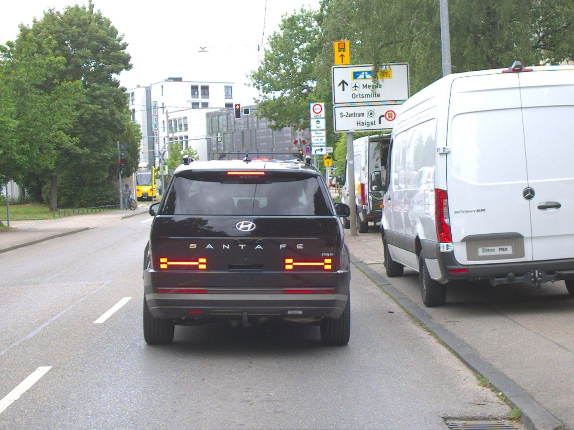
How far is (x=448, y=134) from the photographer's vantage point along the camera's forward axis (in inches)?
508

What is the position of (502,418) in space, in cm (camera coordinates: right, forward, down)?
(143, 820, 135)

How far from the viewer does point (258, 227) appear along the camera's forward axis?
1023cm

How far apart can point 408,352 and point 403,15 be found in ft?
62.7

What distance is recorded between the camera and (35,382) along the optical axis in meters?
9.34

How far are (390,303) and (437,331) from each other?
9.95 ft

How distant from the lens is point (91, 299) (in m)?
15.9

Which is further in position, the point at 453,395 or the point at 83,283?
the point at 83,283

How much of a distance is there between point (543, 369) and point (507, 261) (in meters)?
3.24

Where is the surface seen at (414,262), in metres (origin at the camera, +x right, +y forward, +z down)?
(1.71, 16.51, 0.63)

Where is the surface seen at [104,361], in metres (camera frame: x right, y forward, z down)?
(-1.54, 10.41, 1.24)

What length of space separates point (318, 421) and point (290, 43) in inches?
2498

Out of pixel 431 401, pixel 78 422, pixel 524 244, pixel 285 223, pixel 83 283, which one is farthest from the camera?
pixel 83 283

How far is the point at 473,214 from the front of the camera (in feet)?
42.3

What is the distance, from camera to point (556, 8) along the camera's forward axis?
28206 mm

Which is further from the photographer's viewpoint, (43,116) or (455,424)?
(43,116)

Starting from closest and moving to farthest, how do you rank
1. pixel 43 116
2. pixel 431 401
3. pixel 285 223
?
pixel 431 401 → pixel 285 223 → pixel 43 116

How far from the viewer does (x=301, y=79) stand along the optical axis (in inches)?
2837

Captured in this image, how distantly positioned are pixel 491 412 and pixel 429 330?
4313 mm

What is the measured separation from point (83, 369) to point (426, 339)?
3711mm

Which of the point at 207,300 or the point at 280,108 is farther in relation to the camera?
the point at 280,108

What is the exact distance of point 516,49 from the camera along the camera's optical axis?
92.0 feet

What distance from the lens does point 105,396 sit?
889cm
